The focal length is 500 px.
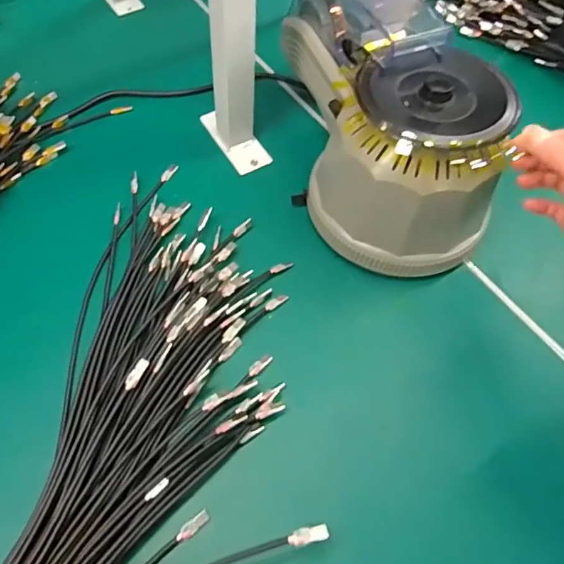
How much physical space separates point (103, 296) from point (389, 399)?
25.9 centimetres

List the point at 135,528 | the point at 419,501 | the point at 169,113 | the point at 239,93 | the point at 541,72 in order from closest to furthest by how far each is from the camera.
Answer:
the point at 135,528, the point at 419,501, the point at 239,93, the point at 169,113, the point at 541,72

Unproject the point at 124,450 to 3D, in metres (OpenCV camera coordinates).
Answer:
(-0.113, 0.119, 0.361)

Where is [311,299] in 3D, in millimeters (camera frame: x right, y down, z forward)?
(26, 14, 452)

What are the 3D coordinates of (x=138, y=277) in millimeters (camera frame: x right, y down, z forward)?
(-128, -4, 439)

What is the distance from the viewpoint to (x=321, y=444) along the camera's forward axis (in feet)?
1.399

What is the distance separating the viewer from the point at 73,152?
52.3cm

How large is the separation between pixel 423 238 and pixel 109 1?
555mm

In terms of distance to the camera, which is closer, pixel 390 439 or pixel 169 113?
pixel 390 439

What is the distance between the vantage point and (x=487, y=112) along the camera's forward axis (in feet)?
1.207

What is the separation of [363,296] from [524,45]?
16.56 inches

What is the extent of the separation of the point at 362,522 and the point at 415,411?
0.311 ft

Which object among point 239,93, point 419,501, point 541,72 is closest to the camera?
point 419,501

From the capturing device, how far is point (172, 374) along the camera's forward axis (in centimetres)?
38.6

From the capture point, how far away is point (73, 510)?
13.20 inches

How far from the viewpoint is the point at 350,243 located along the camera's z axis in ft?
1.445

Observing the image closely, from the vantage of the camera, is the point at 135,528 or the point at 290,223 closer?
the point at 135,528

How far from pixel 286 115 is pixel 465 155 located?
0.258m

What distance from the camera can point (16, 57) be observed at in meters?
0.597

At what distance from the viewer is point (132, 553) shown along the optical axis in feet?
1.087

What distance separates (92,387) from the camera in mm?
378

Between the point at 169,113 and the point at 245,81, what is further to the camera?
the point at 169,113

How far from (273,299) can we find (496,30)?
0.492 m
